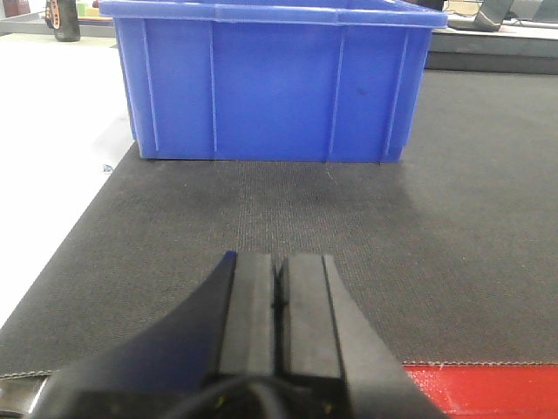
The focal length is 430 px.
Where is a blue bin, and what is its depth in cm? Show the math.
Position in the image: (270, 83)
Opposite edges: (124, 81), (420, 81)
Size in the image = 420 - 124 = 296 px
True size ≈ 31.7 cm
Distance from the camera = focal length * true size / size in the image = 430 * 31.7 / 296 = 46.1 cm
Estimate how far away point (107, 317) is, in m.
0.28
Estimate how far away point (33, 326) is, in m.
0.27
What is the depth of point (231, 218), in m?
0.39
